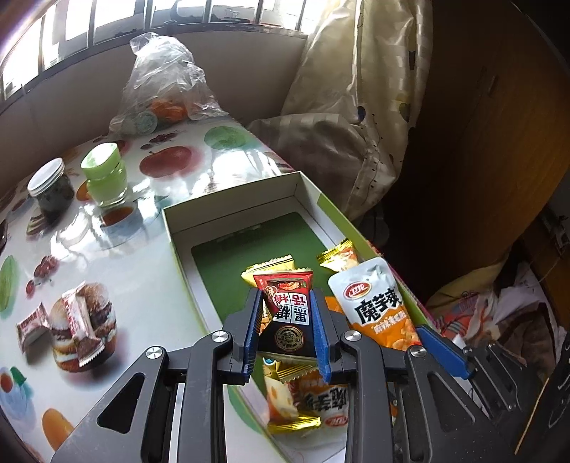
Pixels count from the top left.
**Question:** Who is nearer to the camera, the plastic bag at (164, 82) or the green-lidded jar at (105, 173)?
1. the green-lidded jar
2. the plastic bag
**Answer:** 1

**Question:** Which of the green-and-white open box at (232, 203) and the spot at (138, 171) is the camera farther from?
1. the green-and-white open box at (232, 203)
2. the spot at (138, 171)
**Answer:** 2

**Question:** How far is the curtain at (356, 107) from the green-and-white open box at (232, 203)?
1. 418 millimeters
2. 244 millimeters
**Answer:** 1

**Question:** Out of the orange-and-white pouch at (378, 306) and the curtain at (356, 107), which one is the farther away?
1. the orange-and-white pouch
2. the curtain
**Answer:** 2

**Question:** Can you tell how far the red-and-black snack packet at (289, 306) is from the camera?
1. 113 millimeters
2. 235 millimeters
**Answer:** 1

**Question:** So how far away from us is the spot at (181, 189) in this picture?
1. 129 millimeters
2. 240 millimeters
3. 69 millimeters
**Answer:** 2

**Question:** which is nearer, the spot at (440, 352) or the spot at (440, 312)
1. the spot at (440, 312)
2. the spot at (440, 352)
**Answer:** 2

